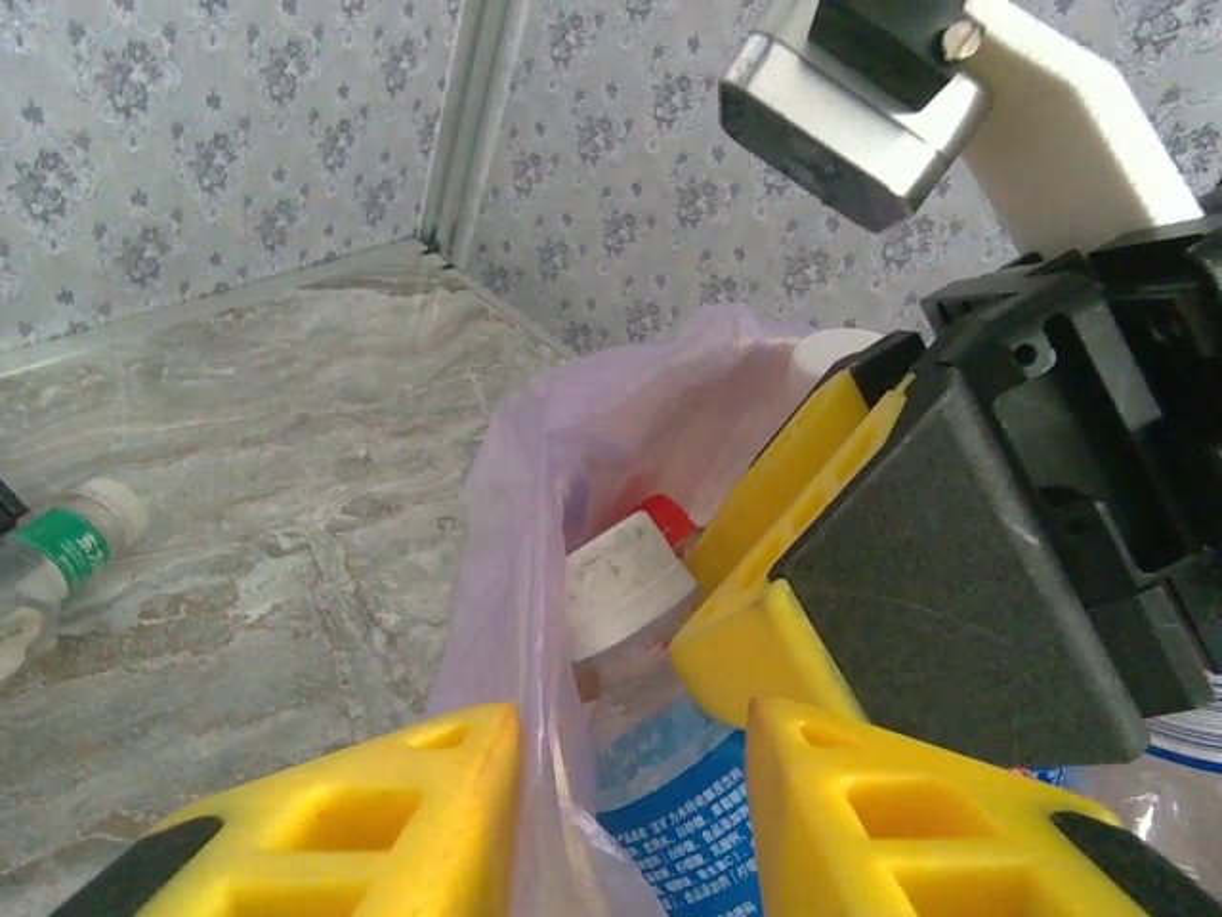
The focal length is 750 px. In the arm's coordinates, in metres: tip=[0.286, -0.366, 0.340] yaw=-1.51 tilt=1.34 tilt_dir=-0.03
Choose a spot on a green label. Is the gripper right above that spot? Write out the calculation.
Green label: pixel (62, 533)
Going straight down, the gripper lands at: (593, 794)
Gap right in the image ≈ -0.204 m
Gap up in the image ≈ 0.209 m
Image right, in the arm's axes = (cos(yaw), sin(yaw)) = (cos(-1.51), sin(-1.51)) = (0.061, -0.998)
Image up, in the arm's axes = (-sin(yaw), cos(yaw)) = (0.998, 0.061)
Move = gap right × image right + gap up × image up = -0.204 × (0.061, -0.998) + 0.209 × (0.998, 0.061) = (0.196, 0.216) m
Target = tip + move = (0.286, -0.366) + (0.196, 0.216) = (0.482, -0.150) m
Length of the move = √(0.196² + 0.216²) = 0.292 m
Lined up (within 0.02 m)? 0.292 ≥ 0.02, so no
